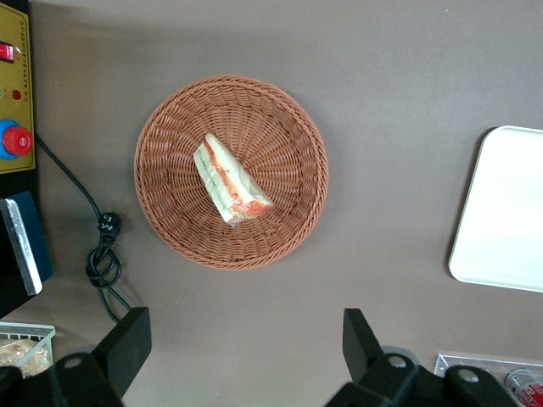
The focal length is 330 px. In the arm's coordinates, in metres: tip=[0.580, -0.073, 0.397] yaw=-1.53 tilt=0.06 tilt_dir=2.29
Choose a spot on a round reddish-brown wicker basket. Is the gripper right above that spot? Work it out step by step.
Round reddish-brown wicker basket: at (298, 229)
Where the gripper would land: (275, 192)
Offset right in the picture ≈ 0.036 m
Offset up in the picture ≈ -0.053 m
Picture right, in the arm's axes = (cos(yaw), sin(yaw)) = (cos(-1.53), sin(-1.53)) = (0.041, -0.999)
Picture up, in the arm's axes = (-sin(yaw), cos(yaw)) = (0.999, 0.041)
Move = offset right × picture right + offset up × picture up = 0.036 × (0.041, -0.999) + (-0.053) × (0.999, 0.041) = (-0.051, -0.038) m
Goal = tip + move = (0.580, -0.073) + (-0.051, -0.038) = (0.529, -0.111) m
Length of the move = √((-0.051)² + (-0.038)²) = 0.064 m
Lined up (within 0.02 m)? 0.064 ≥ 0.02, so no
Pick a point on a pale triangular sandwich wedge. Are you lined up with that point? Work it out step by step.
Pale triangular sandwich wedge: at (231, 179)
Where the gripper would land: (275, 192)
Offset right in the picture ≈ -0.057 m
Offset up in the picture ≈ 0.032 m
Picture right, in the arm's axes = (cos(yaw), sin(yaw)) = (cos(-1.53), sin(-1.53)) = (0.041, -0.999)
Picture up, in the arm's axes = (-sin(yaw), cos(yaw)) = (0.999, 0.041)
Move = offset right × picture right + offset up × picture up = -0.057 × (0.041, -0.999) + 0.032 × (0.999, 0.041) = (0.030, 0.058) m
Goal = tip + move = (0.580, -0.073) + (0.030, 0.058) = (0.610, -0.015) m
Length of the move = √(0.030² + 0.058²) = 0.065 m
Lined up (within 0.02 m)? 0.065 ≥ 0.02, so no
